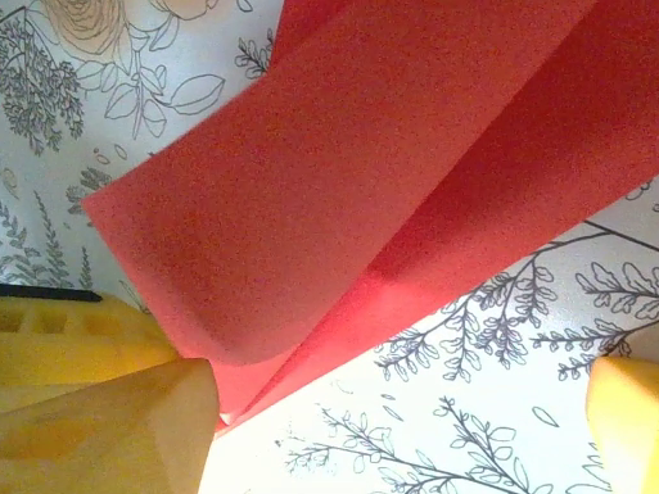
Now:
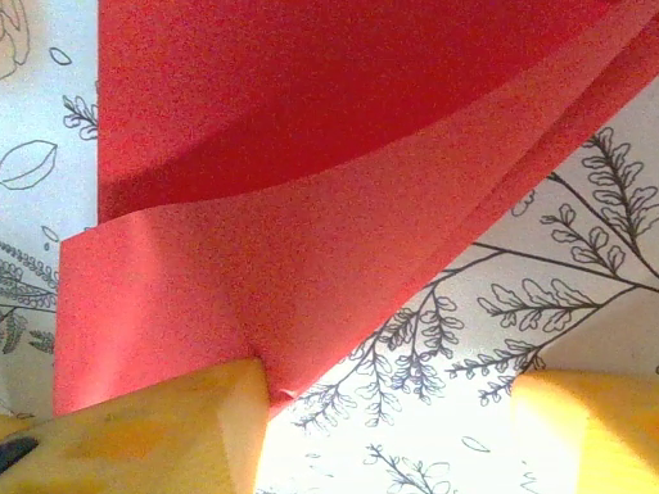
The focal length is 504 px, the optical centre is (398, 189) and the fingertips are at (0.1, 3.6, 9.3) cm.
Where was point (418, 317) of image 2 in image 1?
[514, 283]
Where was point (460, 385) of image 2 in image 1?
[542, 355]
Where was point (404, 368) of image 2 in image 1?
[490, 330]
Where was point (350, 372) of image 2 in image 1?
[439, 324]
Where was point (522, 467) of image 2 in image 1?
[588, 449]
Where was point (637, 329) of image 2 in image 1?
out of view
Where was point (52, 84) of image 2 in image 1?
[232, 27]
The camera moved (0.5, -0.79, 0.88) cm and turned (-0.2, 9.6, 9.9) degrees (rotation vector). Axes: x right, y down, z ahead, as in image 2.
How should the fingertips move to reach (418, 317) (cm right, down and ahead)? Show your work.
Same point in image 1: (514, 283)
Lens distortion: small
With the camera's turn undone = (514, 283) rotated by (0.2, -9.6, -9.9) degrees = (442, 265)
Parallax in y = 265 - 317 = -52 px
Pixels from centre = 265 - 189 = 76 px
Depth = (focal length · move down - pixels from centre · move ahead) / parallax = (504 · (-0.79) - 76 · 0.88) / (-52) = (-398.16 - 66.88) / (-52) = -465.04 / (-52) = 8.9 cm
Right of the camera = (x - centre x) · depth / focal length = (418 - 398) · 8.9 / 504 = 0.4 cm
Down from the camera = (y - centre y) · depth / focal length = (317 - 189) · 8.9 / 504 = 2.3 cm
From the fingertips = (right, down, depth) - fingertips = (0.4, 2.3, 8.9) - (0.1, 3.6, 9.3) = (0.3, -1.3, -0.4) cm
Between the fingers? maybe
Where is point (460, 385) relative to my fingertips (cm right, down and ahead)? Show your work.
Same point in image 1: (542, 355)
Lens distortion: small
With the camera's turn undone = (542, 355) rotated by (0.2, -9.6, -9.9) degrees = (479, 328)
Parallax in y = 328 - 385 = -57 px
Pixels from centre = 328 - 189 = 139 px
Depth = (focal length · move down - pixels from centre · move ahead) / parallax = (504 · (-0.79) - 139 · 0.88) / (-57) = (-398.16 - 122.32) / (-57) = -520.48 / (-57) = 9.1 cm
Right of the camera = (x - centre x) · depth / focal length = (460 - 398) · 9.1 / 504 = 1.1 cm
Down from the camera = (y - centre y) · depth / focal length = (385 - 189) · 9.1 / 504 = 3.5 cm
From the fingertips = (right, down, depth) - fingertips = (1.1, 3.5, 9.1) - (0.1, 3.6, 9.3) = (1.0, -0.1, -0.2) cm
Between the fingers? yes
